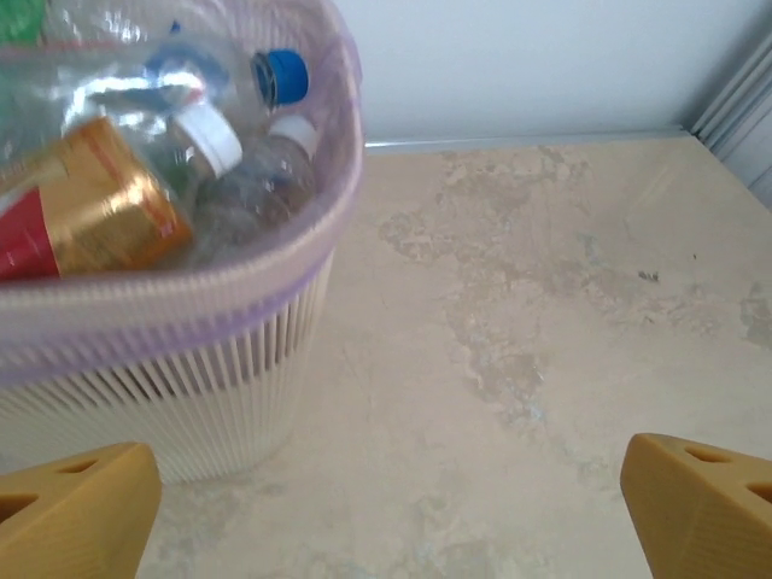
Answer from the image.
From where the picture was taken, the white cap near (214,135) is about 8 inches away.
Between the blue cap near (285,75) and the gold-orange label, the nearer to the camera turns out to be the gold-orange label.
